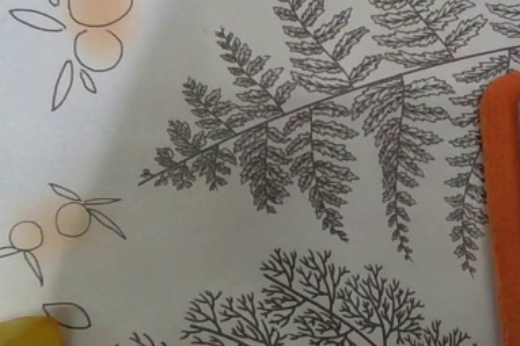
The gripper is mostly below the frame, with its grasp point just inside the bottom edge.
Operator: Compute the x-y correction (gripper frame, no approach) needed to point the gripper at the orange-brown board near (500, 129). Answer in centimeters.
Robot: right by 3.4 cm, then up by 2.9 cm
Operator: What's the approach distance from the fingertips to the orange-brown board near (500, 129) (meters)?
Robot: about 0.025 m
